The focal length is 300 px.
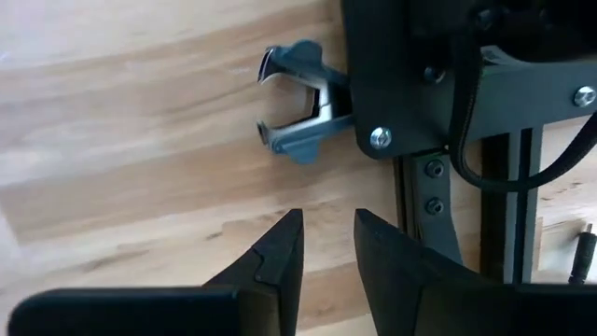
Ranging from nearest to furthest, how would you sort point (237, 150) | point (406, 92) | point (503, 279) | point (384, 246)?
point (384, 246), point (406, 92), point (237, 150), point (503, 279)

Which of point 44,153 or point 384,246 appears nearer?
point 384,246

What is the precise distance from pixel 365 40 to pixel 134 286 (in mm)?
187

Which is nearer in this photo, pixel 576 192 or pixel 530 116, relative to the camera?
pixel 530 116

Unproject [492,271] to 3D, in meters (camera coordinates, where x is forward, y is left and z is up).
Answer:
(0.190, -0.119, -0.065)

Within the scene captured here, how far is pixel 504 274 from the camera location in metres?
0.182

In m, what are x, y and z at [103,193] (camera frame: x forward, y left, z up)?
(0.157, 0.106, -0.013)

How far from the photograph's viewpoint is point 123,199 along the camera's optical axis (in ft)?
0.522

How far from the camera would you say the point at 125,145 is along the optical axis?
151mm

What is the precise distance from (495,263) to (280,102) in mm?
164

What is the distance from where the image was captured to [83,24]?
133 mm

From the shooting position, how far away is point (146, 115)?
148 mm

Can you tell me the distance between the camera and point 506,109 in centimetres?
14.2

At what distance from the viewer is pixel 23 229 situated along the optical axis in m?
0.156

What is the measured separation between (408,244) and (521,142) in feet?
0.399

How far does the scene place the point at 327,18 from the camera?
146 mm

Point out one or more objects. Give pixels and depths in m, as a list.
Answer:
- grey-blue stapler remover [300,60]: 0.124 m

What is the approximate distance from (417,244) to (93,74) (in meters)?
0.155
